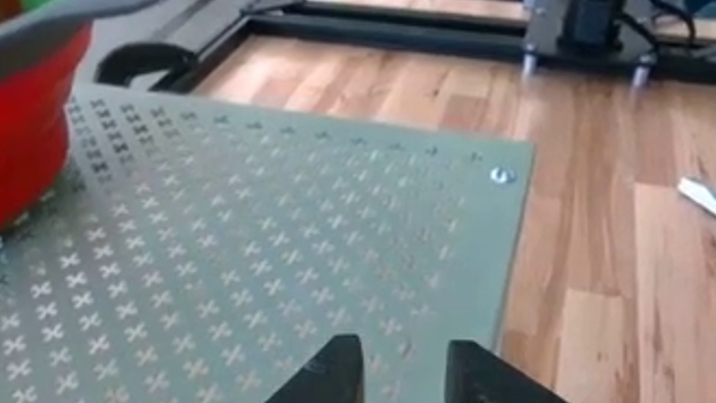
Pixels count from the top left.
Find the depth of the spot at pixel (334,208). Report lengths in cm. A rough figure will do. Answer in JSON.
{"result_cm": 26}

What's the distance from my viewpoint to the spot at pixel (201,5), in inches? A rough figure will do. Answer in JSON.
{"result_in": 131}

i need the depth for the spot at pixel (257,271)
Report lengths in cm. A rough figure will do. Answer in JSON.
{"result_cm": 23}

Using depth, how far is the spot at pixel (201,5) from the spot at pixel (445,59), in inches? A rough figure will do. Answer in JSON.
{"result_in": 110}

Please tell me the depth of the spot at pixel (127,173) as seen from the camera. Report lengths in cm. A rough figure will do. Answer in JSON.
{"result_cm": 28}

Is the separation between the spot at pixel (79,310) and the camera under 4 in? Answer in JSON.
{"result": false}

